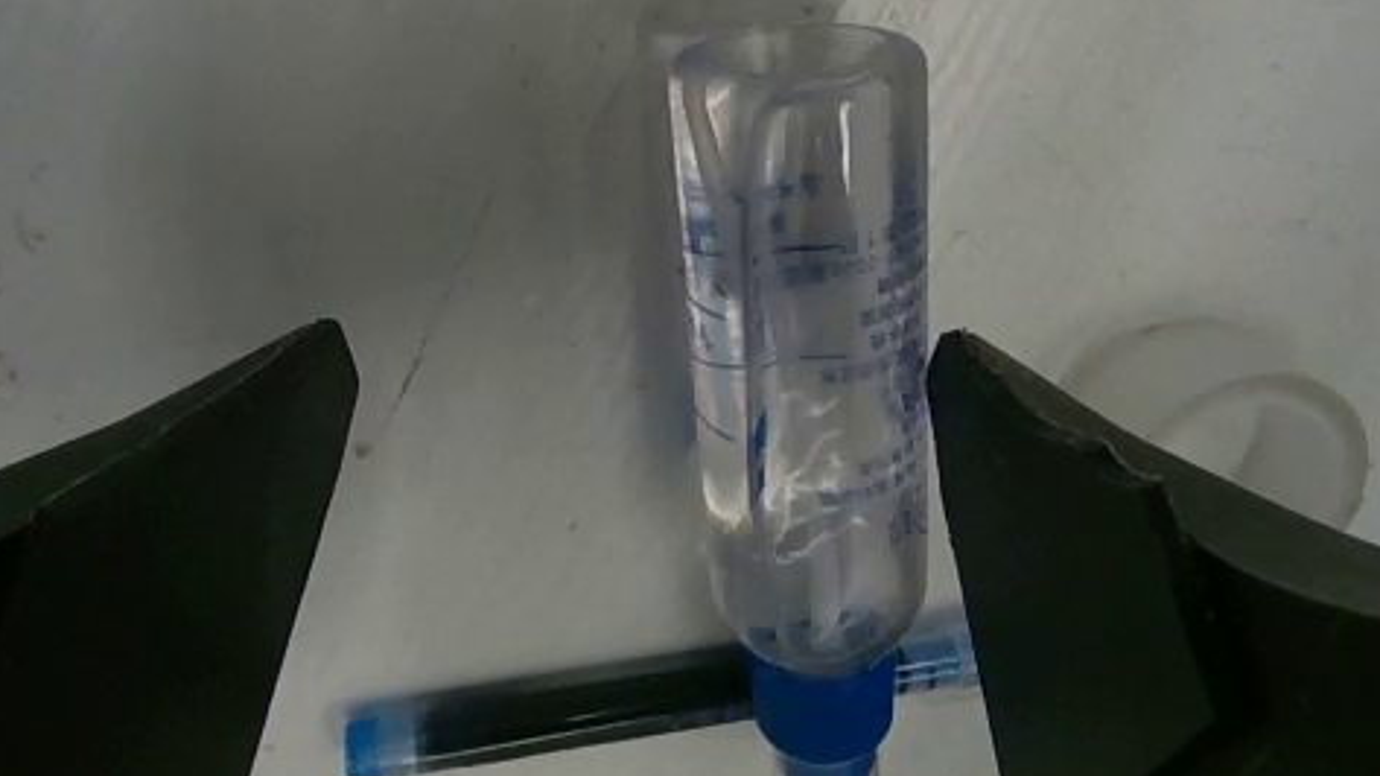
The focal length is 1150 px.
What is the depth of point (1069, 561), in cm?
9.5
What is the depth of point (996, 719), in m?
0.12
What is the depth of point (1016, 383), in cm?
12.0
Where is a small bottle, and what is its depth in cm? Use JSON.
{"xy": [795, 121], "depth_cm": 12.5}
